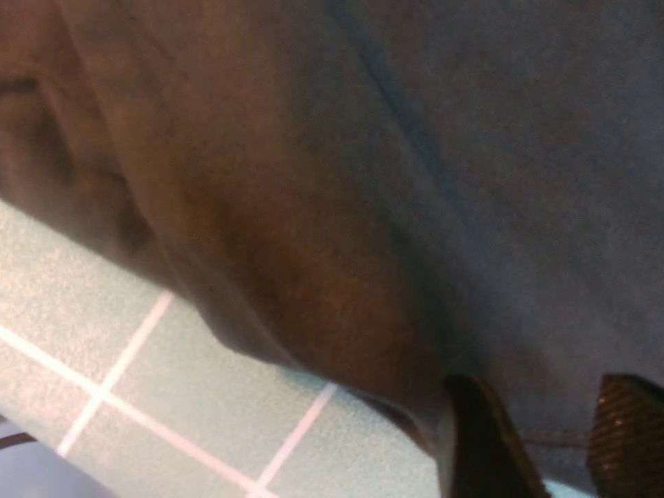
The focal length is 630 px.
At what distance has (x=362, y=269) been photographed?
146 mm

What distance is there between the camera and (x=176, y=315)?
0.161 m

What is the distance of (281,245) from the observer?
0.143 metres

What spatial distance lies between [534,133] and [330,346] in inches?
2.67

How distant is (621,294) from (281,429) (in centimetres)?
9.3

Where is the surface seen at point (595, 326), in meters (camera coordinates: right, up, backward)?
(0.065, -0.019, -0.156)

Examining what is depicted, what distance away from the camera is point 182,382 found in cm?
16.4

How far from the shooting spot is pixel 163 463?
0.168 meters

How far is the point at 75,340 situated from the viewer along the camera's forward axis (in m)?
0.162

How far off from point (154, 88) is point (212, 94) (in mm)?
13

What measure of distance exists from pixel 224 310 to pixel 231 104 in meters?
0.047

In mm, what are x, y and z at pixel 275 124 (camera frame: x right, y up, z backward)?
(-13, 28, -140)

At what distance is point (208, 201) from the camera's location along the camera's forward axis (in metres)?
0.141

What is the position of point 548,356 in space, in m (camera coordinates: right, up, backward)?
(0.054, -0.027, -0.157)

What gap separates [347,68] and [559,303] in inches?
3.00

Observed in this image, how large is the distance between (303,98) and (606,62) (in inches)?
2.65

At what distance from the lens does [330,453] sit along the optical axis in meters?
0.169

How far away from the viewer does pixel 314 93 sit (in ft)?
0.460
